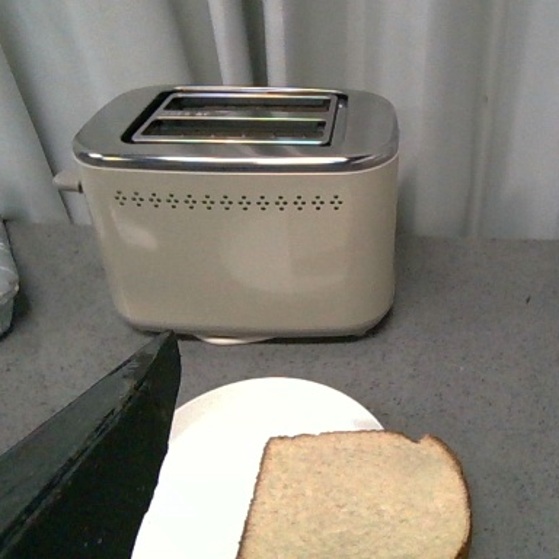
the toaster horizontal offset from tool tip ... Left: 9.3cm.
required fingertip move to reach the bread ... Left: 0.4cm, then down: 25.8cm, then forward: 14.7cm.
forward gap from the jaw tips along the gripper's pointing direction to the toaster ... 29.9cm.
